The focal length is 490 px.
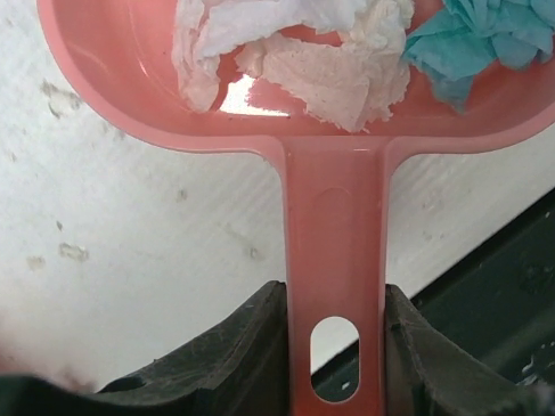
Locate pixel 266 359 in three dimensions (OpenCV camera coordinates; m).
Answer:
(-0.002, 0.026, 0.086)

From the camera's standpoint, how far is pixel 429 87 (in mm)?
138

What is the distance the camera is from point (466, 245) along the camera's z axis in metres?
0.190

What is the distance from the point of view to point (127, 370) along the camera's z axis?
0.747 ft

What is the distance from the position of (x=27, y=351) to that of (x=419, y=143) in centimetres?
19.8

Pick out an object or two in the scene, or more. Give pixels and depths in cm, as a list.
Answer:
- dustpan (333, 219): 11.9 cm

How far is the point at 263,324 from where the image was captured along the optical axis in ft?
0.347

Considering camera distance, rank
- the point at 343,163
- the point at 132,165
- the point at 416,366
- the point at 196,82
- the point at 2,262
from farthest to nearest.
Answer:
the point at 2,262 → the point at 132,165 → the point at 196,82 → the point at 343,163 → the point at 416,366

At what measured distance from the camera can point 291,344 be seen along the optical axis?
9.3 cm

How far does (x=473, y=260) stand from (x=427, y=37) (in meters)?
0.101

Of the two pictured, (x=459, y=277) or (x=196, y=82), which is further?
(x=459, y=277)

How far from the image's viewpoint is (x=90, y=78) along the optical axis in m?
0.127

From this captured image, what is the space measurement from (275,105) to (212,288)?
3.77 inches

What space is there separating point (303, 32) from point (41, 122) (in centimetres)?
11.0

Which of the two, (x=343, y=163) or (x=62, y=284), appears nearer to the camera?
(x=343, y=163)

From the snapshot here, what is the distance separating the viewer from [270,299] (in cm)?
12.4

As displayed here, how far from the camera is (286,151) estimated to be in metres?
0.118

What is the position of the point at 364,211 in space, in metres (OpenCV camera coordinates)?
(0.021, 0.001, 0.118)
